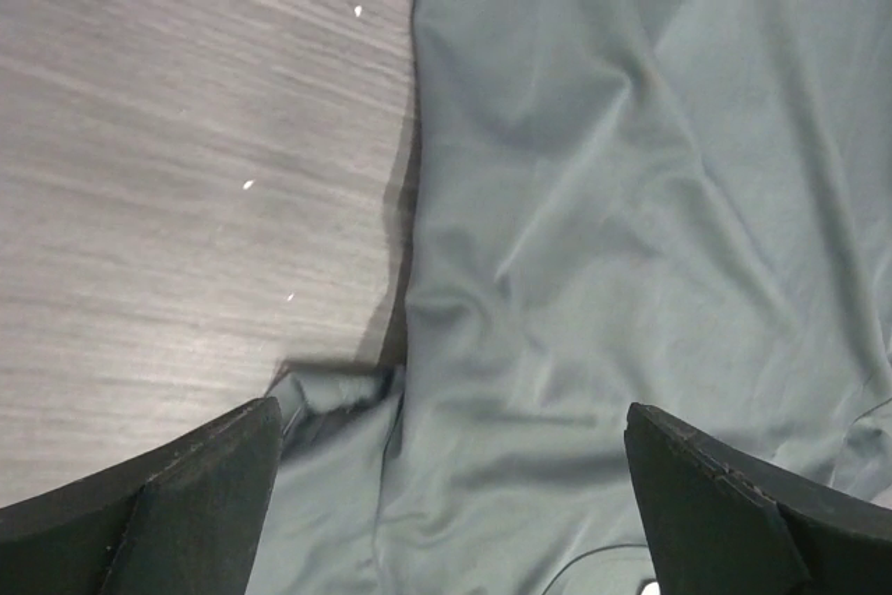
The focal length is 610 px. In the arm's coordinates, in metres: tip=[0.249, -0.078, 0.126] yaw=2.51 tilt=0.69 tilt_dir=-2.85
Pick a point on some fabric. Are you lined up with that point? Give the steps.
Fabric: pixel (694, 159)
Spot straight below the gripper: (327, 297)
Offset right in the image ~ 0.187 m
Offset up in the image ~ 0.051 m
Image right, in the arm's axes = (cos(yaw), sin(yaw)) = (cos(2.51), sin(2.51)) = (-0.807, 0.590)
Image up, in the arm's axes = (-sin(yaw), cos(yaw)) = (-0.590, -0.807)
Move = offset right * image right + offset up * image up = 0.187 * (-0.807, 0.590) + 0.051 * (-0.590, -0.807) = (-0.181, 0.069) m
Target = tip + move = (0.249, -0.078) + (-0.181, 0.069) = (0.068, -0.009) m
Length of the move = sqrt((-0.181)**2 + 0.069**2) = 0.194 m
Lined up (within 0.02 m)? 0.194 >= 0.02, so no
